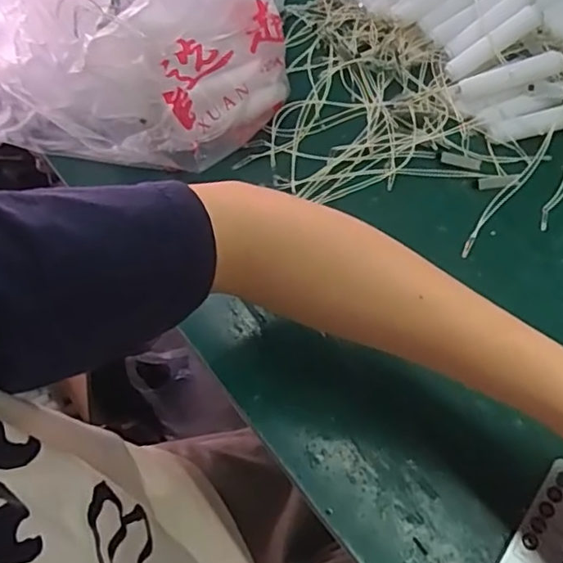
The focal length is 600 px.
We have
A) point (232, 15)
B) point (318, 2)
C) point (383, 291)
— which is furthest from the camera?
point (318, 2)

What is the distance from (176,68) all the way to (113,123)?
0.08 meters

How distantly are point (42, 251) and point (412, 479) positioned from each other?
244mm

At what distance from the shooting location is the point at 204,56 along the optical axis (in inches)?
18.04

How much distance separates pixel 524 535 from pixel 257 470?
38.2 cm

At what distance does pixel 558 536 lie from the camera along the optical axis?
0.34 m

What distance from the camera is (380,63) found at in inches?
20.39

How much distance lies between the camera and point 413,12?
0.51 meters

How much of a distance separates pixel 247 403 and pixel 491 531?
16.0cm

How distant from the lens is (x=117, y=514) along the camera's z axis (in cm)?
40.1

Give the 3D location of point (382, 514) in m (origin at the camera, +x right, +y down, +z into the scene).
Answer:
(0.059, 0.132, 0.360)

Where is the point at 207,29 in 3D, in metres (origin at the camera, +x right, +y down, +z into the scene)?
(-0.055, -0.187, 0.434)

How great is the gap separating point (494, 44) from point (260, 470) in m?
0.49

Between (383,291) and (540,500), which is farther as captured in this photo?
(540,500)

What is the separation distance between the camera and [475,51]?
1.602 ft

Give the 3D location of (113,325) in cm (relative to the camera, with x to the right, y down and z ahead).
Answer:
(-8.4, 2.1, 30.8)

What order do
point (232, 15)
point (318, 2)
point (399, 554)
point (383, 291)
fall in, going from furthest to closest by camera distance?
1. point (318, 2)
2. point (232, 15)
3. point (399, 554)
4. point (383, 291)

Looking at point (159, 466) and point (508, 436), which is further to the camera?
point (159, 466)

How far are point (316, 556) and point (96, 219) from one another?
0.50 meters

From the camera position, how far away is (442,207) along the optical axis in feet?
1.51

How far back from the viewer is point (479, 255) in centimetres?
43.4

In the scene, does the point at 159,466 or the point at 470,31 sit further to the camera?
the point at 159,466

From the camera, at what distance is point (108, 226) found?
27.8cm
